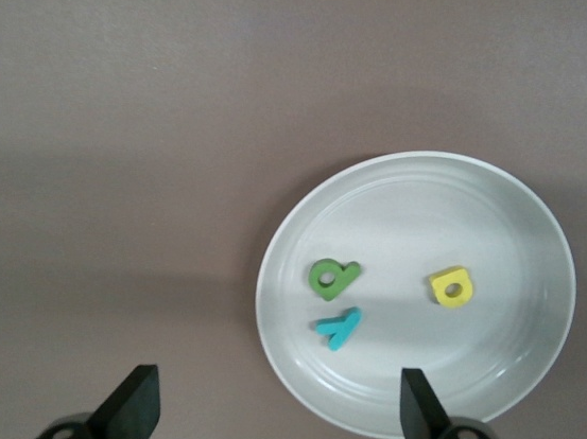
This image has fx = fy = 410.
- the point at (362,192) camera distance: 26 cm
- the point at (445,143) range from camera: 25 cm
- the point at (281,35) to the point at (362,192) dist: 10 cm
- the point at (527,396) distance from lens: 29 cm
